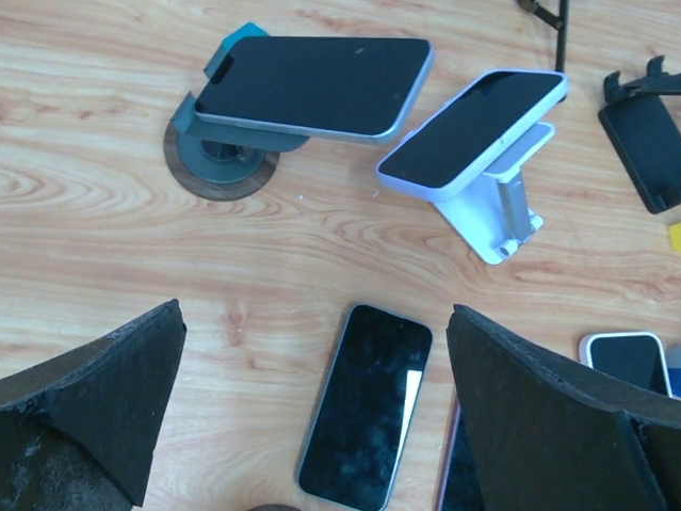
Say whether the dark round phone stand at 216,159 is located less than 200mm from the camera that shot this. (yes/no)
Answer: no
Given 800mm, is the white stand at 499,219 nearer the camera than that? (yes/no)
Answer: yes
Find the distance between the point at 115,176 and the camera. No need to be exact.
Answer: roughly 358mm
